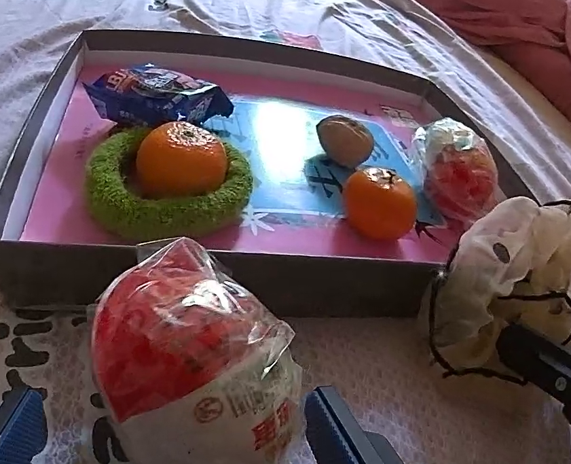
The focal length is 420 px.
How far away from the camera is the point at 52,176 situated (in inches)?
7.07

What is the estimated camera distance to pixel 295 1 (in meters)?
0.52

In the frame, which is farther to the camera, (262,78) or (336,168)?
(262,78)

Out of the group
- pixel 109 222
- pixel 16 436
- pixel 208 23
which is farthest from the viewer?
pixel 208 23

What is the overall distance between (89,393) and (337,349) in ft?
0.30

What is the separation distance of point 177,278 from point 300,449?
71 millimetres

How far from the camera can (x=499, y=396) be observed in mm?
149

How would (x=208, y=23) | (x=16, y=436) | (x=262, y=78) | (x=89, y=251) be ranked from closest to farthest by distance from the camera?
(x=16, y=436), (x=89, y=251), (x=262, y=78), (x=208, y=23)

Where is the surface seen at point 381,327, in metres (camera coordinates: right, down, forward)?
(0.042, 0.039, 0.172)

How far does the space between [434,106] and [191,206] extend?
0.28 m

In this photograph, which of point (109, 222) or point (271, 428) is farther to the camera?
point (109, 222)

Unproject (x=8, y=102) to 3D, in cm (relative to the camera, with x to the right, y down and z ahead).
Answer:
(-17.0, -9.0, 21.8)

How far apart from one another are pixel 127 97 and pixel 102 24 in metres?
0.20

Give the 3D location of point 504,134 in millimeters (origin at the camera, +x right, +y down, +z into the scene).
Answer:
(248, -111, 413)

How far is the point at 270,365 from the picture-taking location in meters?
0.10

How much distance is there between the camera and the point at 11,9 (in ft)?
1.07

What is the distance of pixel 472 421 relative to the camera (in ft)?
0.50

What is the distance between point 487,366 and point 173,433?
12.4 centimetres

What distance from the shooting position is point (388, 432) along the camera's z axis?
13.8 cm

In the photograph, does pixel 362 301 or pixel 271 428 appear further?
pixel 362 301

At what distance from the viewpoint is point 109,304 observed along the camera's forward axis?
97 millimetres

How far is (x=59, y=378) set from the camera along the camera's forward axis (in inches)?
4.66

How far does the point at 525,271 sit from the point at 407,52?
17.24 inches
